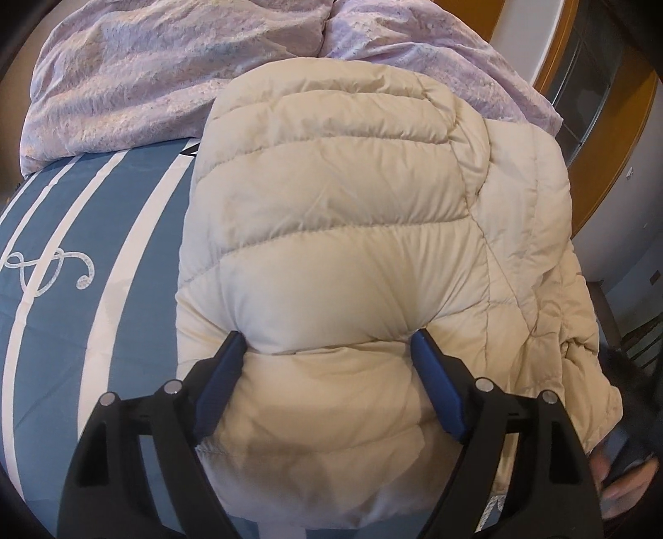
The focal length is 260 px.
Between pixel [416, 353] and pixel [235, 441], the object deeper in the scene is pixel [416, 353].
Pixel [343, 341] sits 0.10 metres from the camera.
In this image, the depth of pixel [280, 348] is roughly 0.10 metres.
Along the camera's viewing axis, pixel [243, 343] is 0.10 metres out.
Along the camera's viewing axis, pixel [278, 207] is 0.10 metres out.
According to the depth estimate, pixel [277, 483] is 0.08 metres from the camera.
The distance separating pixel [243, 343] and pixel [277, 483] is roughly 0.06 metres.
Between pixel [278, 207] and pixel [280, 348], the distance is 0.06 metres.
